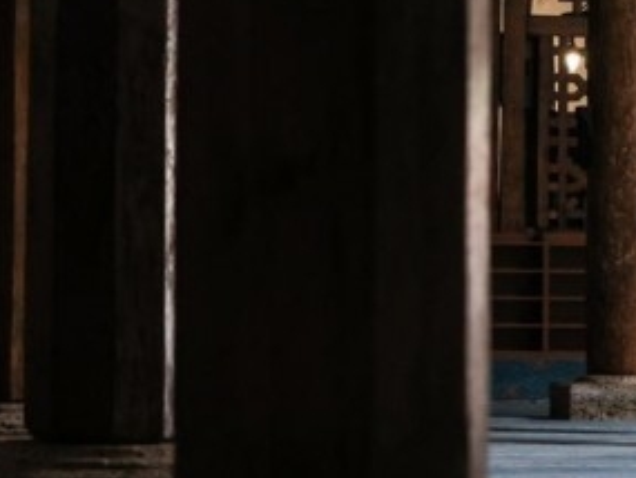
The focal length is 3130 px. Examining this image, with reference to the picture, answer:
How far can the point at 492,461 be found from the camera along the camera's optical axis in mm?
12386

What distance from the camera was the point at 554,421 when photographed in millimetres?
16444

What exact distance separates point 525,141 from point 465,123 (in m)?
17.2

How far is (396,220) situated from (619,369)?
40.3 ft

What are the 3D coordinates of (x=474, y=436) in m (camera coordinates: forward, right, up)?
(4.01, 0.20, -0.25)

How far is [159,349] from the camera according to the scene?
22.1 feet

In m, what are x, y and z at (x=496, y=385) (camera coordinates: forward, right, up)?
(20.42, 1.16, -0.95)

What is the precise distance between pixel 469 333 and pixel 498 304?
56.4 ft

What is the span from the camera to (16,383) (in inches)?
375

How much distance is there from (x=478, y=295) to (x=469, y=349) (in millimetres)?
74

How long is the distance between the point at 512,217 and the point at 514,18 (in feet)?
4.49

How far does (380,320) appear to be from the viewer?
3946mm

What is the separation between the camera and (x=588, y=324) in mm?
16216

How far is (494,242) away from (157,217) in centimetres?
1394

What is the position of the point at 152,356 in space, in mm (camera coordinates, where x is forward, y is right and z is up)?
(6760, -354, -251)

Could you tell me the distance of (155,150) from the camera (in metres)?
6.74

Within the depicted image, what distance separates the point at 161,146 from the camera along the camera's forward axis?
6.75m

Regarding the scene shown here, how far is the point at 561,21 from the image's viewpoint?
21.0 m
